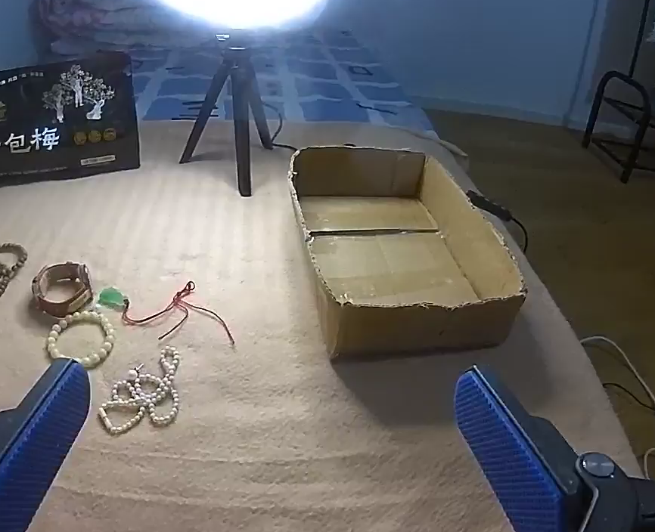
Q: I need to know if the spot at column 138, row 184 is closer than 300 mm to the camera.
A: nope
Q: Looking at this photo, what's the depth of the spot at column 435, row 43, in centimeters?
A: 175.6 cm
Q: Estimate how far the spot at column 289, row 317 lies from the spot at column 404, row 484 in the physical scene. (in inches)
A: 6.9 in
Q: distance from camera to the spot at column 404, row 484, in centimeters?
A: 28.9 cm
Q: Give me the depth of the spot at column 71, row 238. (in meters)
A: 0.443 m
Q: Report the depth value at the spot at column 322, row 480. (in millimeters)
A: 286 mm
